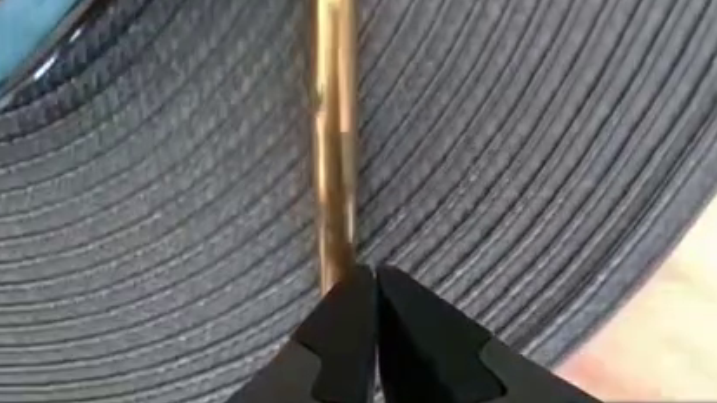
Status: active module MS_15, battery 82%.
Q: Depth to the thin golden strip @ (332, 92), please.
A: 10.9 cm
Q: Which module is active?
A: The active module is MS_15.
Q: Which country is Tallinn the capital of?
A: Tallinn is the capital of Estonia.
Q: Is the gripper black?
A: Yes, the gripper is black.
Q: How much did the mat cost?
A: Can't tell from the photo.
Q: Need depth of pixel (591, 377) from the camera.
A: 12.3 cm
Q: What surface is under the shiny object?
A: It is over a dark grey mat with curved ridges.
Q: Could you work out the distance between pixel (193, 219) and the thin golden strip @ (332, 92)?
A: 4.2 cm
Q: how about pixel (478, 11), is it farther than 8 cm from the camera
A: yep
